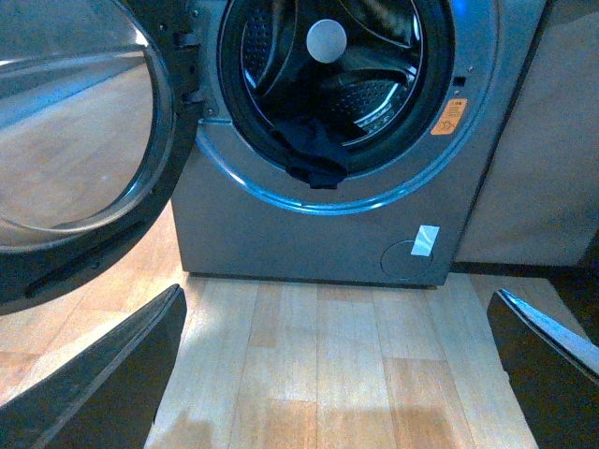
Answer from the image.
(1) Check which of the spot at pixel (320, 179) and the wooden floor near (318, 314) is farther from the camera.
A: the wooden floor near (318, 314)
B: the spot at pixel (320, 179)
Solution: A
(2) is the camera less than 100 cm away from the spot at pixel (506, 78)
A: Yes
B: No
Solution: A
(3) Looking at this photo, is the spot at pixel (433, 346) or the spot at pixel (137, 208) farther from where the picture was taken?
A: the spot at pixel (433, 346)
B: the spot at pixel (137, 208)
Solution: A
